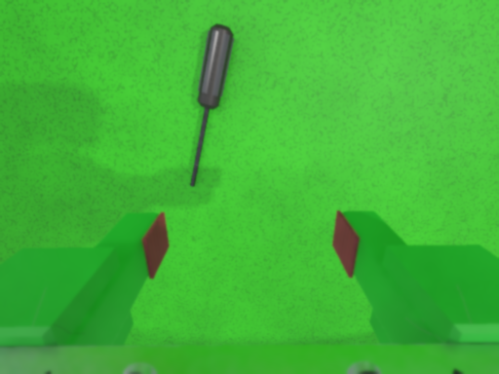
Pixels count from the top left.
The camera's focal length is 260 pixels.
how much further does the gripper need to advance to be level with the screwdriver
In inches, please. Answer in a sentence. Along where the gripper points, the separation between its tips and the screwdriver is 4.2 in.
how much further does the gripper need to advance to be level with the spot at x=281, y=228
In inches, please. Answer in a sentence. Along where the gripper points, the separation between its tips and the spot at x=281, y=228 is 4.6 in.
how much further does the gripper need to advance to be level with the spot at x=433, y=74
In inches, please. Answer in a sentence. Along where the gripper points, the separation between its tips and the spot at x=433, y=74 is 4.6 in.
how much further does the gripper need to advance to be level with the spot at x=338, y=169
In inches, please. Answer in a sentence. Along where the gripper points, the separation between its tips and the spot at x=338, y=169 is 4.6 in.
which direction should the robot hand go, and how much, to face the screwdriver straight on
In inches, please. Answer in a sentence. Getting the TCP in line with the screwdriver takes 1.0 in left and 2.1 in up.
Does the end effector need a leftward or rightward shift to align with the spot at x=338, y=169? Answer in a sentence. Compared with the jaws, the spot at x=338, y=169 is off to the right.
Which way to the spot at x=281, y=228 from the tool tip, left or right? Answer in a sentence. Compared with the jaws, the spot at x=281, y=228 is off to the right.
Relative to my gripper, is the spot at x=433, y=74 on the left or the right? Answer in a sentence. For alignment with the spot at x=433, y=74, the direction of travel is right.
